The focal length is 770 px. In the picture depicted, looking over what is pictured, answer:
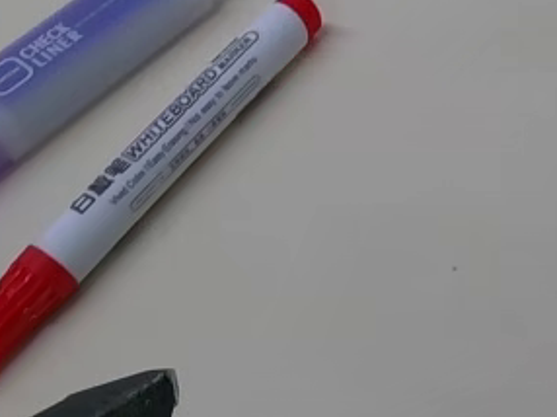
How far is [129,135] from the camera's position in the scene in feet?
0.698

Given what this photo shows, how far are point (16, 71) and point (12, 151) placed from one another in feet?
0.070

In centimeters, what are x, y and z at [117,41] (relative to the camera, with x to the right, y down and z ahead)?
(-4.3, -4.4, 22.2)

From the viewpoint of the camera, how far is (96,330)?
0.575 feet

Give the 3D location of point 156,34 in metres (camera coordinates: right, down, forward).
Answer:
(-0.033, -0.048, 0.228)

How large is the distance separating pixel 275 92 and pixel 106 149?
0.154ft

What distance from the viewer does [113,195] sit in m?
0.186

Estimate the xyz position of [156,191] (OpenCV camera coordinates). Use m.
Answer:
(-0.029, -0.003, 0.192)

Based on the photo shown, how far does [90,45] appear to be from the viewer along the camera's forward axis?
0.720 ft

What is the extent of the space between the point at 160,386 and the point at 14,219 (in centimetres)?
11.5

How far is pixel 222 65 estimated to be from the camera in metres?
0.206

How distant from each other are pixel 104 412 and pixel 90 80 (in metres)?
0.152

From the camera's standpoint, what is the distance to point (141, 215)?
191 millimetres

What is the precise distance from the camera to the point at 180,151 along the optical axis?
7.68 inches

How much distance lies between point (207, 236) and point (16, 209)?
0.170 ft

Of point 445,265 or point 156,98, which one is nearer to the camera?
point 445,265

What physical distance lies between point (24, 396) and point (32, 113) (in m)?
0.078

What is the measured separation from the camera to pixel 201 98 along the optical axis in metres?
0.201

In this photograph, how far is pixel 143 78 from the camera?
0.741ft
